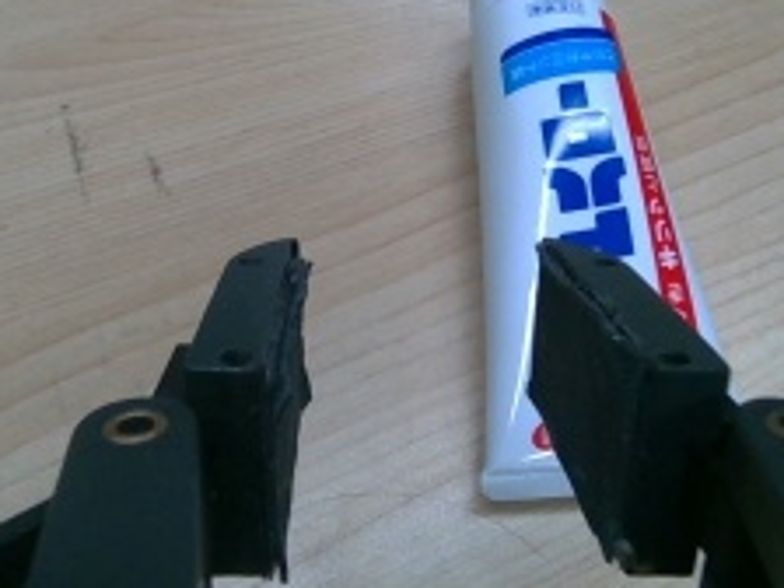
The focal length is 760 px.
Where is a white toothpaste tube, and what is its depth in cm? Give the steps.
Location: (568, 173)
Opposite edges: (480, 213), (665, 208)
Span in the image = √((665 − 480)² + (213 − 208)²) = 185 px
Physical span ≈ 4.3 cm
Distance = focal length × physical span ÷ span in the image = 760 × 4.3 ÷ 185 = 17.7 cm
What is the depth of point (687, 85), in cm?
23.4
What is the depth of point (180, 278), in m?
0.20
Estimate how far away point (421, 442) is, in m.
0.17
